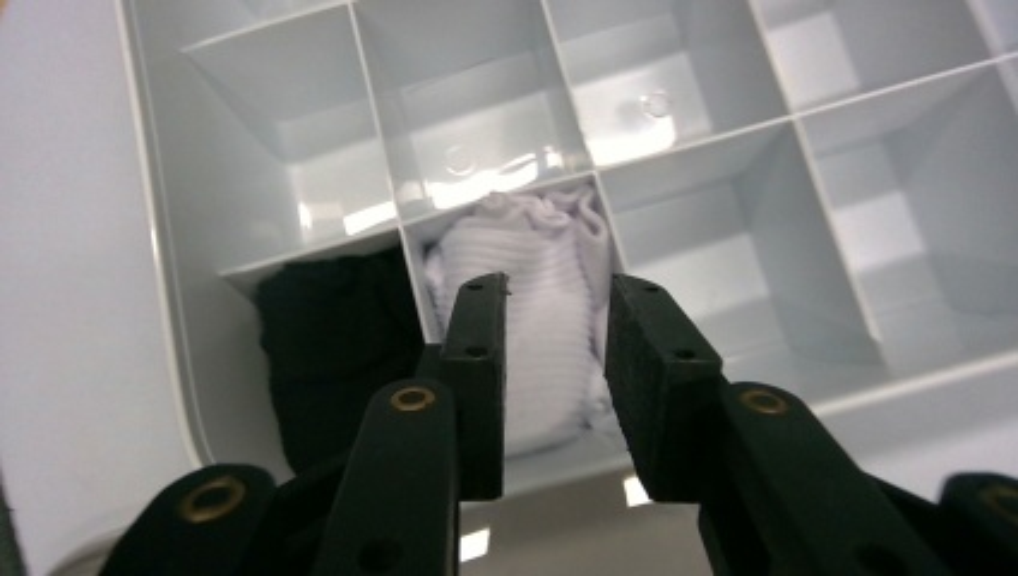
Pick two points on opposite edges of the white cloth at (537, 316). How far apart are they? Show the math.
Real span ≈ 7.6 cm
Opposite edges: (497, 195), (576, 432)
Span in the image = sqrt((576 - 497)^2 + (432 - 195)^2) = 250 px
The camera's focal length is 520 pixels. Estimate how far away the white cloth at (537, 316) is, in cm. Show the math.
Distance = focal length * real span / span in the image = 520 * 7.6 / 250 = 15.8 cm
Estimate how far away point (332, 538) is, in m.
0.049
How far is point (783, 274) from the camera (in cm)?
18.5
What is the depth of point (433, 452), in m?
0.061
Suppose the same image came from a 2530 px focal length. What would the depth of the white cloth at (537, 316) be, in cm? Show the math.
Distance = focal length * real span / span in the image = 2530 * 7.6 / 250 = 76.9 cm
